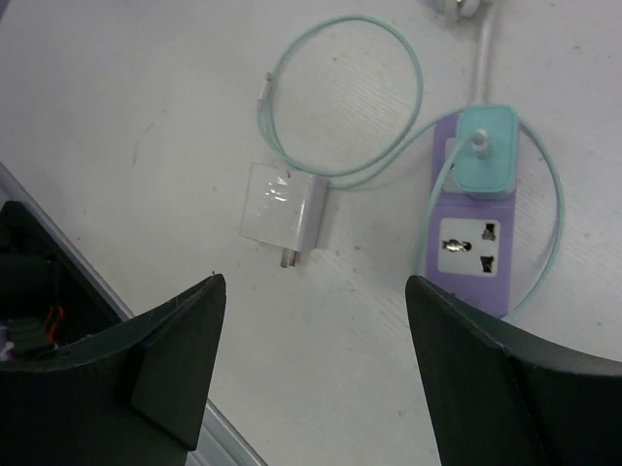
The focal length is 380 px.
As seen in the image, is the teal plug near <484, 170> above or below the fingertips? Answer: above
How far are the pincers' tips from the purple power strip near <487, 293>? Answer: ~13cm
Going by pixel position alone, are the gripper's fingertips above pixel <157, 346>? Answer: yes
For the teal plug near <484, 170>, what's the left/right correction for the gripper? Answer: right by 9cm
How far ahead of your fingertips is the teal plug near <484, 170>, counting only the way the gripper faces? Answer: ~7cm
